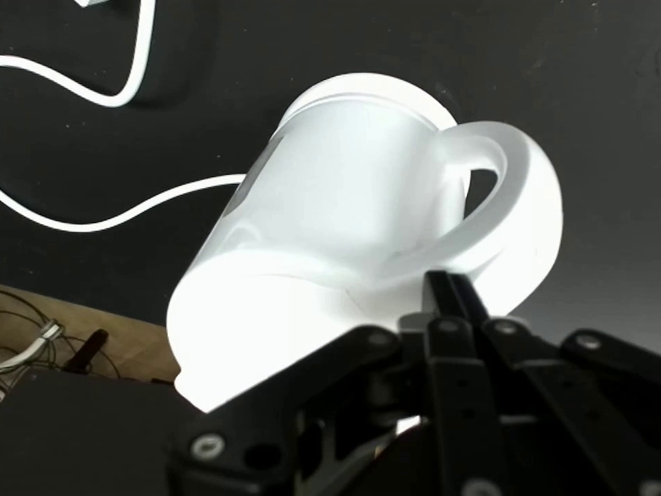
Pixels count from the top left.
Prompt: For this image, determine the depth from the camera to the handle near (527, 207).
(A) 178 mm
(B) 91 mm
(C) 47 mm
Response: A

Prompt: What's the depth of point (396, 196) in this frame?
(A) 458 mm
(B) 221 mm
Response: B

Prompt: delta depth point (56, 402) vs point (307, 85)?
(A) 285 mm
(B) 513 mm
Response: B

